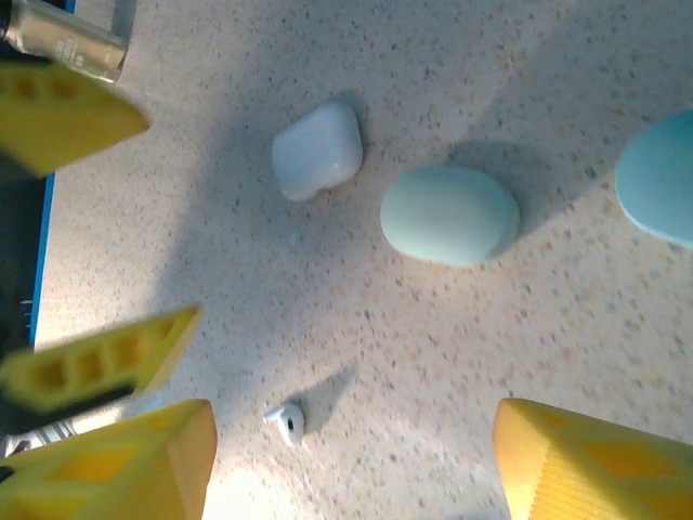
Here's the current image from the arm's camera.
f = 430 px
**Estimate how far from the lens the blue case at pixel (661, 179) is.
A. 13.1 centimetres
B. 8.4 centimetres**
A

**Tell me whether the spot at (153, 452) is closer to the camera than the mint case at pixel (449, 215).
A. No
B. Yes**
B

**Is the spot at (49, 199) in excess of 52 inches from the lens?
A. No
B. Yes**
A

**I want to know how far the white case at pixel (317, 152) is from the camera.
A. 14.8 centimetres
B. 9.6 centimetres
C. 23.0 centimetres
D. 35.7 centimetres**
C

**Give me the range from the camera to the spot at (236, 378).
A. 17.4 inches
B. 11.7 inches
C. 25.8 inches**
B

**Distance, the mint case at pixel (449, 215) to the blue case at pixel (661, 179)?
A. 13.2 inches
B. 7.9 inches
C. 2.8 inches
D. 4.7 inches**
C

